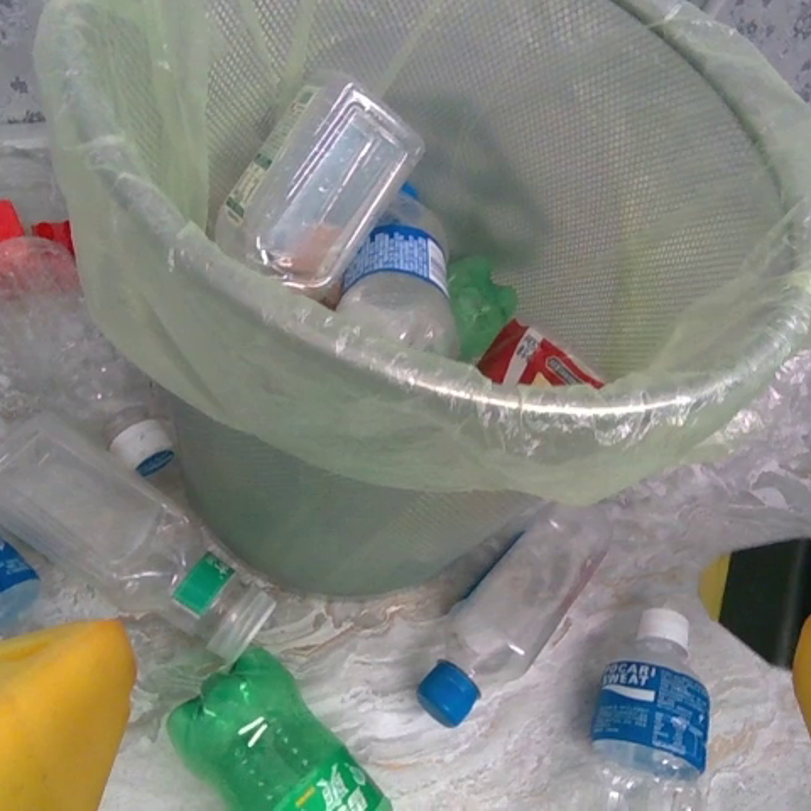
The green bottle at (x=266, y=751) is fixed in place; which horizontal direction should the bin at (x=747, y=152) be shifted to reach it? left
Which way in the image, up or down, should the robot move the green bottle at (x=266, y=751) to put it at the bin at (x=747, y=152)? up
Is advancing the gripper 10 cm enough to take its fingertips past the bin at (x=747, y=152)? Write 1 for yes and 0 for no. 0
